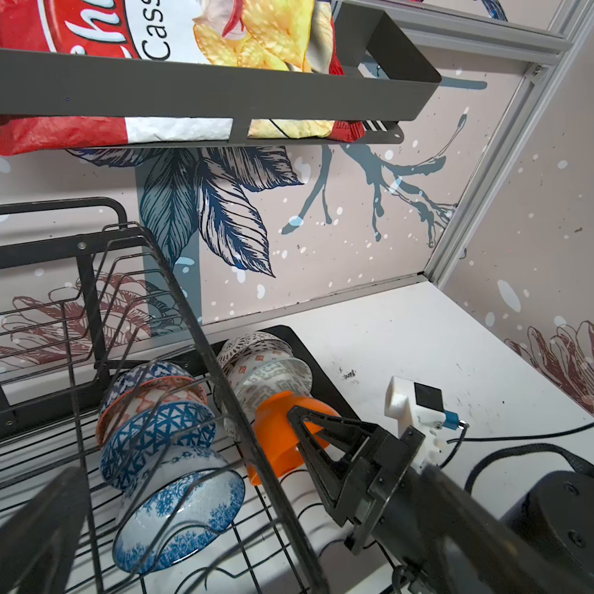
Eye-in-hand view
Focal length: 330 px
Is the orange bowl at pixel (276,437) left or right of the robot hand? For the orange bowl at pixel (276,437), it's right.
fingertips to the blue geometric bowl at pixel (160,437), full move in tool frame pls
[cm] The hand-frame displacement from the fingertips to the blue geometric bowl at pixel (160,437) is 8 cm to the left, 16 cm down and 15 cm forward.
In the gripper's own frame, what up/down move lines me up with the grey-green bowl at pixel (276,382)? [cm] The up/down move of the end effector in its own frame that lines it up with the grey-green bowl at pixel (276,382) is 17 cm down.
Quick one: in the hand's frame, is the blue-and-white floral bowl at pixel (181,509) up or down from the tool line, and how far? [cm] Move 20 cm down.
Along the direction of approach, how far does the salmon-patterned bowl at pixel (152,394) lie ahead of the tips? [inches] 7 in.
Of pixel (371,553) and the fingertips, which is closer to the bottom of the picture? Pixel (371,553) is nearer the bottom of the picture than the fingertips.
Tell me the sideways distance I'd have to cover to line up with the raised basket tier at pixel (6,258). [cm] Close to 18 cm to the left.
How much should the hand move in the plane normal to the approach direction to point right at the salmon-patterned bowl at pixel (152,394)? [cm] You'd move 9 cm to the left and 14 cm down.
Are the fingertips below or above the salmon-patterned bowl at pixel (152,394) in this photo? The fingertips appear below the salmon-patterned bowl at pixel (152,394) in the photo.
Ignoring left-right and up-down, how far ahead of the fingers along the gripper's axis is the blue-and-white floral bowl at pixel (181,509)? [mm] Estimated 115 mm.
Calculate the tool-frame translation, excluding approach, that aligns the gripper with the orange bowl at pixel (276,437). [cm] To center the orange bowl at pixel (276,437) on the tool axis, the gripper moves 3 cm to the right and 17 cm down.
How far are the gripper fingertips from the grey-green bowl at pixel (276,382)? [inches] That's about 11 in.
